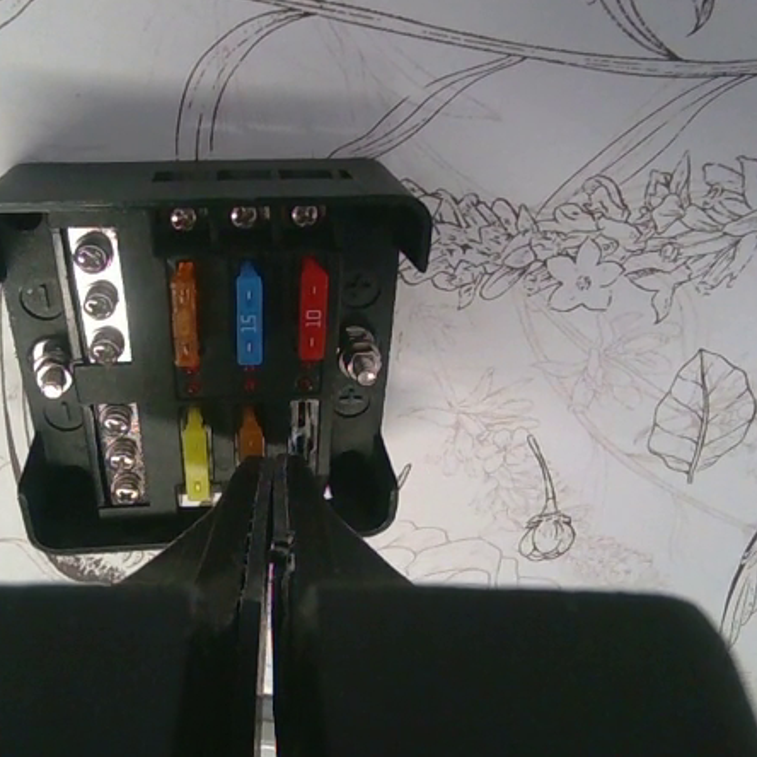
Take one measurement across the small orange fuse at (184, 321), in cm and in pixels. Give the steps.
Physical size ~ 2.2 cm
Endpoints: (182, 261), (186, 367)
Apparent size = sqrt((186 - 182)**2 + (367 - 261)**2) = 106 px
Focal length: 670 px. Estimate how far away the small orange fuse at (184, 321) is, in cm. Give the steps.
Depth = focal length * physical size / apparent size = 670 * 2.2 / 106 = 13.9 cm
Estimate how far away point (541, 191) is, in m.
0.159
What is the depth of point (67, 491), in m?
0.165
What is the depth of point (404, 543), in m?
0.216
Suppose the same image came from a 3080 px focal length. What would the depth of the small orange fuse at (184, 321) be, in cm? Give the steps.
Depth = focal length * physical size / apparent size = 3080 * 2.2 / 106 = 63.9 cm
